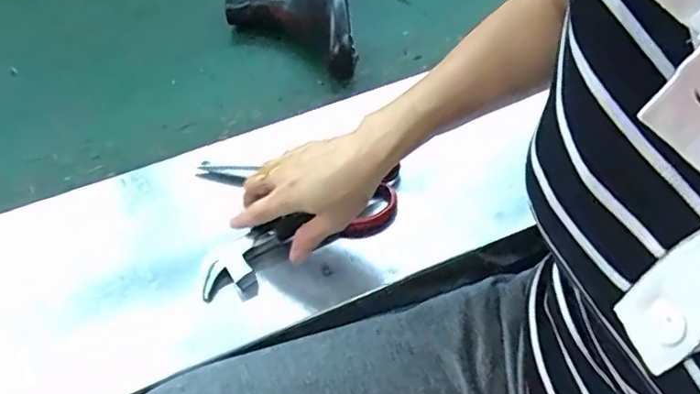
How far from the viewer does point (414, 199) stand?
22.33 inches

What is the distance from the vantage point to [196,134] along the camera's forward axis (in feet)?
2.185

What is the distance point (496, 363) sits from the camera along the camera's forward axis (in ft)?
1.512

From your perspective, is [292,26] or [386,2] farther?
[386,2]

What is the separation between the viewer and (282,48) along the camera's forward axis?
75.8cm

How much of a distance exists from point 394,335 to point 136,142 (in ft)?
1.240

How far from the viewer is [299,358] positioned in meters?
0.460

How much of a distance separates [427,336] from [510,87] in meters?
0.208

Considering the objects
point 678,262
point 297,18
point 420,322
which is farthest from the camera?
point 297,18

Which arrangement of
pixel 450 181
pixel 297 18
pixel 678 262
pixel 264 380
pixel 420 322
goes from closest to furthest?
1. pixel 678 262
2. pixel 264 380
3. pixel 420 322
4. pixel 450 181
5. pixel 297 18

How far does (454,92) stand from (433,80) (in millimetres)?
20

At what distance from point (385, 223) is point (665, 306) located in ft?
1.153

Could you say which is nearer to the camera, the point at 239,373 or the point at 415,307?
the point at 239,373

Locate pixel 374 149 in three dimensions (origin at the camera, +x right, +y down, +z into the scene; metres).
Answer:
(0.019, -0.037, 0.449)

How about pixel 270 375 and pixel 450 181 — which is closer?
pixel 270 375

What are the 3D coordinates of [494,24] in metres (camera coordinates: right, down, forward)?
(0.111, -0.133, 0.443)

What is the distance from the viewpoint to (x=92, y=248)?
597mm

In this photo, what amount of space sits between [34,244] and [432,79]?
420 mm

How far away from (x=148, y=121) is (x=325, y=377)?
0.410 m

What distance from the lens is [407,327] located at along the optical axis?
0.486m

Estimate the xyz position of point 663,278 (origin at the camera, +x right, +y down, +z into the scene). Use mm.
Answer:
(113, 29, 212)

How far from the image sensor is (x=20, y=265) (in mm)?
585

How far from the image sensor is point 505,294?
50.4cm
